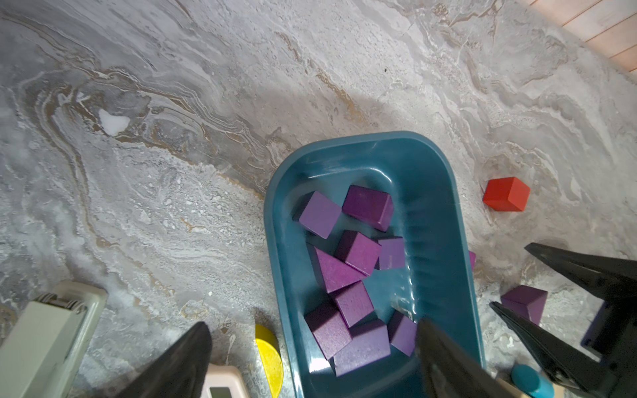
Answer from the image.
- Estimate, in the real 3D scene, the distance from the red cube seen at column 505, row 193 to the spot at column 359, row 40. (in cm) Use a full sentence.
- The distance separating the red cube seen at column 505, row 193 and the spot at column 359, row 40 is roughly 23.3 centimeters.
- What's the distance to the spot at column 359, row 40 from the camera position (cm)? Use a full sentence.
- The image puts the spot at column 359, row 40 at a depth of 24.2 centimeters.
- Is the spot at column 465, row 197 set back farther from the camera than the spot at column 388, row 199? Reply YES or NO.
- YES
- The red cube seen at column 505, row 193 — depth (cm)? Use a full sentence.
- The distance between the camera and the red cube seen at column 505, row 193 comes out to 26.0 centimeters.
- Compare the spot at column 359, row 126 with the spot at column 468, row 54: which one is closer to the camera? Use a full sentence.
- For the spot at column 359, row 126 versus the spot at column 468, row 54, closer to the camera is the spot at column 359, row 126.
